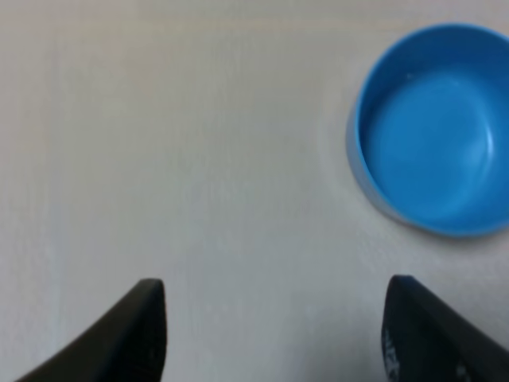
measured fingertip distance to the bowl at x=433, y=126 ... 22.7 cm.
